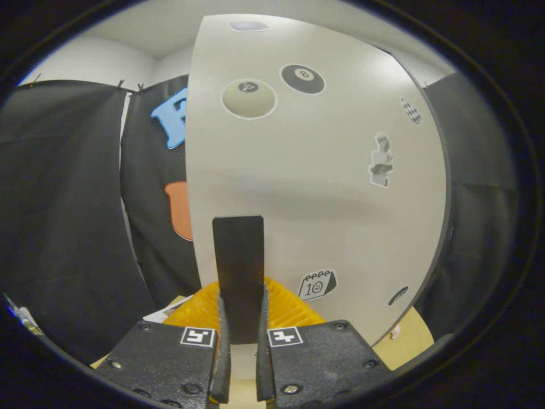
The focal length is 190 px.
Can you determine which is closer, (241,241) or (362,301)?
(241,241)

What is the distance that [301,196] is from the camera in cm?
15.1

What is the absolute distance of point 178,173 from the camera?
0.74 meters

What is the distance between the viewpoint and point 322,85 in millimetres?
146

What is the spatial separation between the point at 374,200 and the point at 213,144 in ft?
0.52

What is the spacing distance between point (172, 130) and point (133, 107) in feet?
1.33

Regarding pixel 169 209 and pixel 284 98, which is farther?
pixel 169 209

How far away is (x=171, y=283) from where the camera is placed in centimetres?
79.6

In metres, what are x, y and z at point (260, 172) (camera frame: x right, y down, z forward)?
(-0.009, -0.028, 0.143)

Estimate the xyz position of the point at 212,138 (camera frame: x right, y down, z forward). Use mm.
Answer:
(-46, -61, 134)

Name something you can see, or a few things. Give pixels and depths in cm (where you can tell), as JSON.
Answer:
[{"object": "calendar sticker", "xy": [317, 284], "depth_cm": 16.5}, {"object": "light tabletop", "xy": [411, 340]}, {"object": "shoe cabinet door", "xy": [315, 187], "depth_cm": 15.3}]

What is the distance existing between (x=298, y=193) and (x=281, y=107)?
0.09m

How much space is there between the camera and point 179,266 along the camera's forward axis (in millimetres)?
783

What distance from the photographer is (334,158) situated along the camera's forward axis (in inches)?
6.06

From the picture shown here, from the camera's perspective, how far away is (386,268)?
0.592ft

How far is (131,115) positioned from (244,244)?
1.15m

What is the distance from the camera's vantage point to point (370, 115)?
0.510 ft

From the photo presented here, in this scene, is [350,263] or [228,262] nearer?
[228,262]
